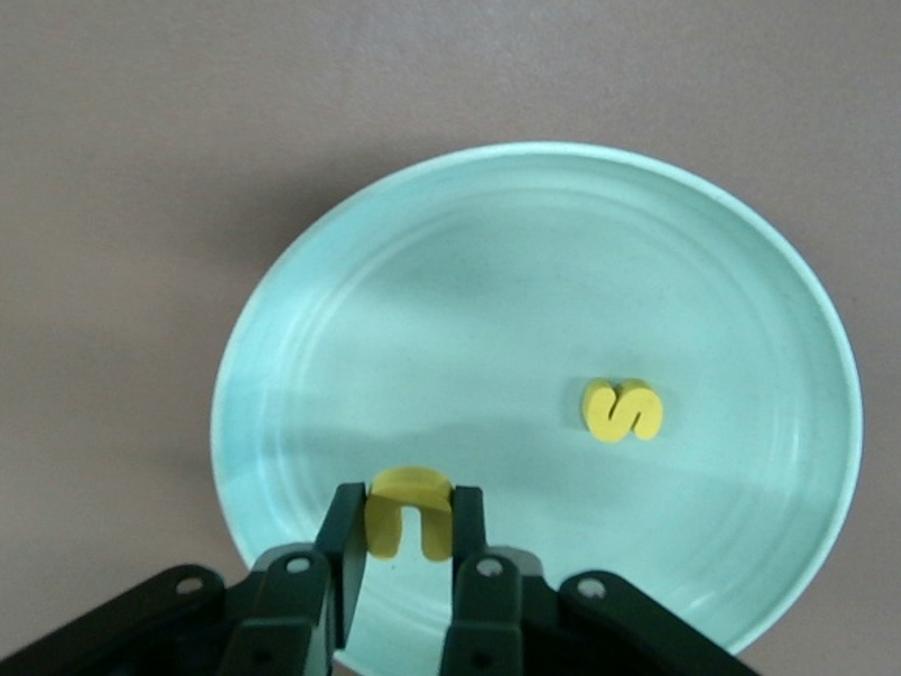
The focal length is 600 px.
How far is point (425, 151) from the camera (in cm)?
18.5
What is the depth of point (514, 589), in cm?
11.1
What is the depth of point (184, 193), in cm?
19.1
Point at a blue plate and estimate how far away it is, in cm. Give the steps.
Pixel: (433, 329)
Edge pixels: (238, 321), (861, 434)
Size in the image = sqrt((861 - 238)^2 + (434 - 321)^2) = 633 px
Actual size: about 18.5 cm
Depth = focal length * actual size / size in the image = 600 * 18.5 / 633 = 17.5 cm
